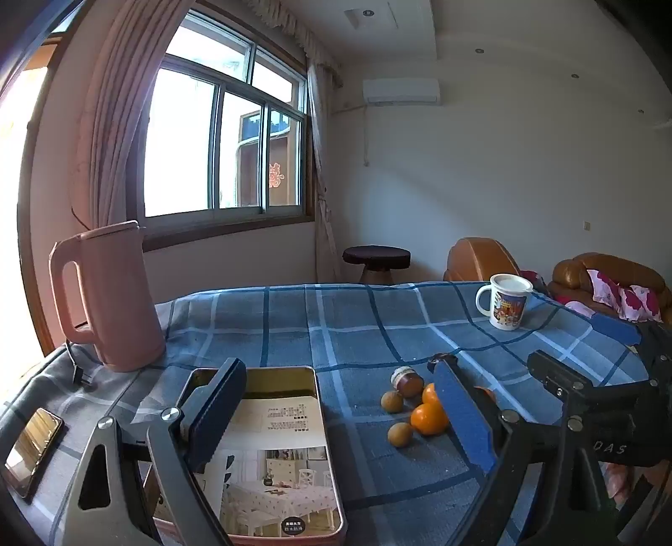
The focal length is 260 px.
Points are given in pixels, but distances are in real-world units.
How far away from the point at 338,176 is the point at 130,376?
2731mm

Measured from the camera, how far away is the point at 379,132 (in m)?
2.325

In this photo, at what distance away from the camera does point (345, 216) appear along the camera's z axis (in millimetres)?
2742

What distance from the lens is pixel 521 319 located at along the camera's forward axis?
1.544 feet

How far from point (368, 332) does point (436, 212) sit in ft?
7.622

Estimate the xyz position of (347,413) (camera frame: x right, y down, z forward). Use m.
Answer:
(0.011, 0.141, 0.271)

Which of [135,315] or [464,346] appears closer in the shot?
[135,315]

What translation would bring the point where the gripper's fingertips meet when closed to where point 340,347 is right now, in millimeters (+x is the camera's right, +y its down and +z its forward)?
(4, 58, 274)

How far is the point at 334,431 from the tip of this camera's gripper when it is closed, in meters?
0.161

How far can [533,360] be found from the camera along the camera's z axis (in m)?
0.128

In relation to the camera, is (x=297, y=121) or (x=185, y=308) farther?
(x=297, y=121)

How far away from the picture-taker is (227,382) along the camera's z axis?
0.096 m

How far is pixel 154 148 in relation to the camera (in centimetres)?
91.3

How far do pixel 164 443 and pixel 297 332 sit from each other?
386 mm

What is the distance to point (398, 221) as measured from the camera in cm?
256.9

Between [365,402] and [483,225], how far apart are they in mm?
2547

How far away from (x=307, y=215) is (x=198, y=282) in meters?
1.442

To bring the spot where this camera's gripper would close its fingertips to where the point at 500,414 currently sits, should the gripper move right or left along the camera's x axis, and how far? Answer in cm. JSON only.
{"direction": "right", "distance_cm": 5.8}

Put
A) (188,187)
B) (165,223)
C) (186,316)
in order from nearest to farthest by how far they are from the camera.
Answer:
(186,316) < (165,223) < (188,187)

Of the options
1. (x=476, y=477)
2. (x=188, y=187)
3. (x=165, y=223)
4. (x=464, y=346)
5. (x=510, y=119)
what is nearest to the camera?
(x=476, y=477)

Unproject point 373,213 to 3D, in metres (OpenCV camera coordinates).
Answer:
(0.373, -0.806, 2.631)

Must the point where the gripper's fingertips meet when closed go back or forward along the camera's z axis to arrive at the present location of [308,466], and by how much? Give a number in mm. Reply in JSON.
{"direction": "forward", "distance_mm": 69}

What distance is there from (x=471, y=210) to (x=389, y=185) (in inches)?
34.53

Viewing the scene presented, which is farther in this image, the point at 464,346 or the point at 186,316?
the point at 186,316

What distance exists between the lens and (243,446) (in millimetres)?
214

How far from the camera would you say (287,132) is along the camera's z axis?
2.067 m

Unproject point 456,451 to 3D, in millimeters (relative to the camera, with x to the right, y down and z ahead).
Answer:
(121, 165, 205)
